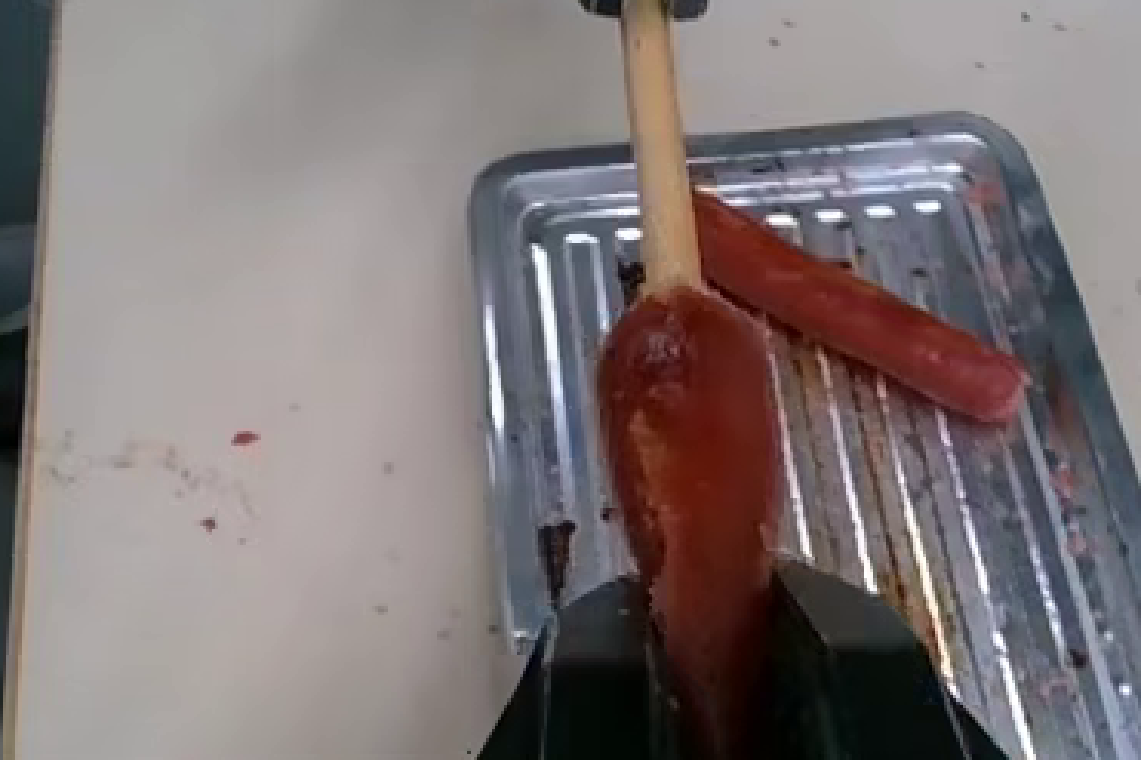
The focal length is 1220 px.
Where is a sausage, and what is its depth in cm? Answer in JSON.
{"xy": [822, 300], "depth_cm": 26.4}
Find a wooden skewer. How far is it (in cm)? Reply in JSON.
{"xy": [671, 253], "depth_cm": 10.9}
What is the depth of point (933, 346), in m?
0.261
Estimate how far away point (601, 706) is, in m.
0.072
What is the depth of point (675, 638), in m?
0.084
